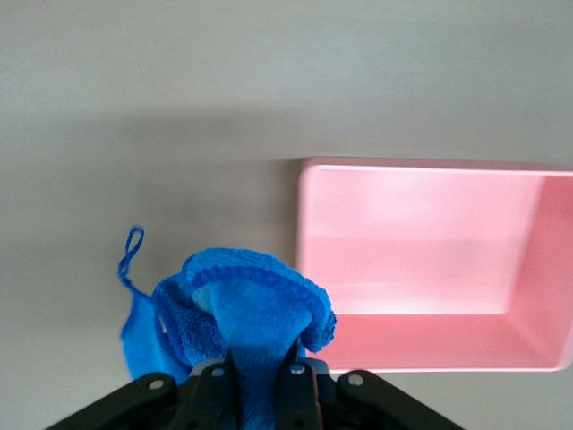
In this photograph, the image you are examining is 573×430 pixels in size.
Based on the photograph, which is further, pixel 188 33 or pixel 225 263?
pixel 188 33

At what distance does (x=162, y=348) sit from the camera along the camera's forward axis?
0.657 feet

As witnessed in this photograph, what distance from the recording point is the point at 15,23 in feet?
1.153

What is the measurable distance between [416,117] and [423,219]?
12.8 cm

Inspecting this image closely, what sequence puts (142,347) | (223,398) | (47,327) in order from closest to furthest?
(223,398) → (142,347) → (47,327)

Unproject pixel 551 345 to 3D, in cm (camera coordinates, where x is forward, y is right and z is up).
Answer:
(42.6, 32.7, -16.0)

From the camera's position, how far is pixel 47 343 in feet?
1.602

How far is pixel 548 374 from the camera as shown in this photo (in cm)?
54.6

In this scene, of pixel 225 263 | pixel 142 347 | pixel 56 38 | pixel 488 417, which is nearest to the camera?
pixel 225 263

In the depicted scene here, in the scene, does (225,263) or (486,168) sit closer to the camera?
(225,263)

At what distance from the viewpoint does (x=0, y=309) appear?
1.531 feet

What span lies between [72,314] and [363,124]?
0.460 metres

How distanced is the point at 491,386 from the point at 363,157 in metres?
0.440

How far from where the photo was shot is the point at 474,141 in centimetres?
41.0

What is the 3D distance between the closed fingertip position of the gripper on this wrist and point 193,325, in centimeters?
4.0

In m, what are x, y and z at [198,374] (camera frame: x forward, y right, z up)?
(0.122, -0.032, -0.056)

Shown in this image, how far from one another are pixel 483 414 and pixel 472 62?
1.802 ft

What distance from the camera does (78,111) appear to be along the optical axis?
1.256ft

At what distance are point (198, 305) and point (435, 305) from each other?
16.29 inches

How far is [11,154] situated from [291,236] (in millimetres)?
341

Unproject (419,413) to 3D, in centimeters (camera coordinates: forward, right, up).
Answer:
(9.3, 3.5, -5.3)

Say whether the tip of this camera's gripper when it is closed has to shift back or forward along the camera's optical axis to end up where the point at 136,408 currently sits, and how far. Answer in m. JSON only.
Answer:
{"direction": "back", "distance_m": 0.065}

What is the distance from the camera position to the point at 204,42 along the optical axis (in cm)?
36.3

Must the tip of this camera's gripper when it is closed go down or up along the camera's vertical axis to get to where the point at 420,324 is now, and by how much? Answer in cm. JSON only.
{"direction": "down", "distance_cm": 9.1}

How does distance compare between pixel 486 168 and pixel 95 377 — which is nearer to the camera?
pixel 486 168

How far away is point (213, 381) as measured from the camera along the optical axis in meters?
0.111

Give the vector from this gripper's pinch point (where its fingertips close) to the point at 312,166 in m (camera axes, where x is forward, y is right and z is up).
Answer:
(0.223, 0.038, 0.116)
